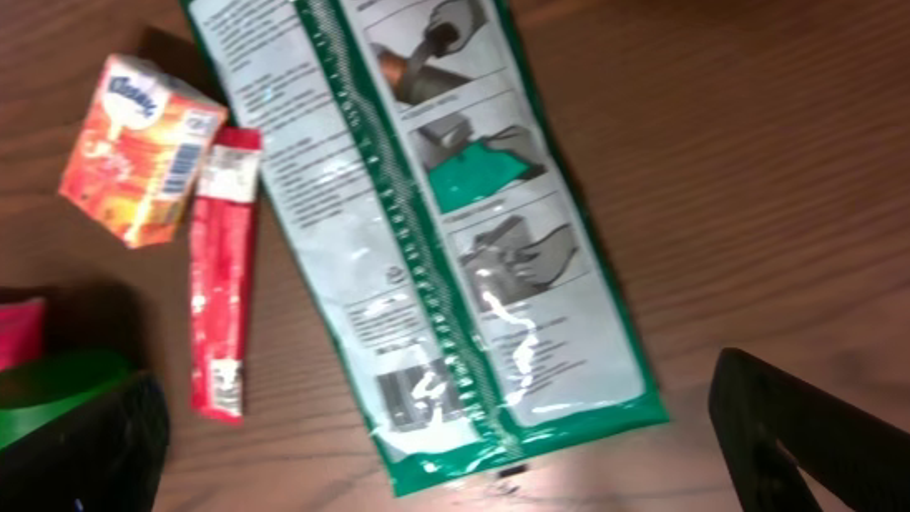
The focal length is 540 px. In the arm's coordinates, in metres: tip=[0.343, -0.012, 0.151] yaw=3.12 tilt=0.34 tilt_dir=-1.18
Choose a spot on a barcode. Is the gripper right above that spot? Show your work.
Barcode: at (420, 396)
Going straight down, the gripper lands at: (472, 250)
Offset right in the picture ~ -0.023 m
Offset up in the picture ~ -0.073 m
Picture right, in the arm's axes = (cos(yaw), sin(yaw)) = (cos(3.12), sin(3.12)) = (-1.000, 0.022)
Picture up, in the arm's axes = (-sin(yaw), cos(yaw)) = (-0.022, -1.000)
Move = offset right * picture right + offset up * picture up = -0.023 * (-1.000, 0.022) + (-0.073) * (-0.022, -1.000) = (0.025, 0.072) m
New position = tip + move = (0.343, -0.012) + (0.025, 0.072) = (0.368, 0.060) m
Distance to move = sqrt(0.025**2 + 0.072**2) = 0.076 m
Lined up (within 0.02 m)? 0.076 >= 0.02, so no
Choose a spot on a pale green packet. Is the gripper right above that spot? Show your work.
Pale green packet: at (347, 7)
Going straight down, the gripper lands at: (472, 250)
Offset right in the picture ~ -0.054 m
Offset up in the picture ~ 0.104 m
Picture right, in the arm's axes = (cos(yaw), sin(yaw)) = (cos(3.12), sin(3.12)) = (-1.000, 0.022)
Picture up, in the arm's axes = (-sin(yaw), cos(yaw)) = (-0.022, -1.000)
Move = offset right * picture right + offset up * picture up = -0.054 * (-1.000, 0.022) + 0.104 * (-0.022, -1.000) = (0.052, -0.105) m
New position = tip + move = (0.343, -0.012) + (0.052, -0.105) = (0.395, -0.117) m
Distance to move = sqrt(0.052**2 + (-0.105)**2) = 0.117 m
Lined up (within 0.02 m)? 0.117 >= 0.02, so no
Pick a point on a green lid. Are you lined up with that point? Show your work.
Green lid: at (37, 389)
Going straight down, the gripper lands at: (472, 250)
Offset right in the picture ~ -0.200 m
Offset up in the picture ~ -0.068 m
Picture right, in the arm's axes = (cos(yaw), sin(yaw)) = (cos(3.12), sin(3.12)) = (-1.000, 0.022)
Picture up, in the arm's axes = (-sin(yaw), cos(yaw)) = (-0.022, -1.000)
Move = offset right * picture right + offset up * picture up = -0.200 * (-1.000, 0.022) + (-0.068) * (-0.022, -1.000) = (0.201, 0.064) m
New position = tip + move = (0.343, -0.012) + (0.201, 0.064) = (0.544, 0.052) m
Distance to move = sqrt(0.201**2 + 0.064**2) = 0.211 m
Lined up (within 0.02 m)? 0.211 >= 0.02, so no
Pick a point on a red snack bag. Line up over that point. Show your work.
Red snack bag: at (225, 205)
Going straight down, the gripper lands at: (472, 250)
Offset right in the picture ~ -0.116 m
Offset up in the picture ~ 0.017 m
Picture right, in the arm's axes = (cos(yaw), sin(yaw)) = (cos(3.12), sin(3.12)) = (-1.000, 0.022)
Picture up, in the arm's axes = (-sin(yaw), cos(yaw)) = (-0.022, -1.000)
Move = offset right * picture right + offset up * picture up = -0.116 * (-1.000, 0.022) + 0.017 * (-0.022, -1.000) = (0.116, -0.020) m
New position = tip + move = (0.343, -0.012) + (0.116, -0.020) = (0.459, -0.032) m
Distance to move = sqrt(0.116**2 + (-0.020)**2) = 0.118 m
Lined up to begin with (within 0.02 m)? 0.118 >= 0.02, so no
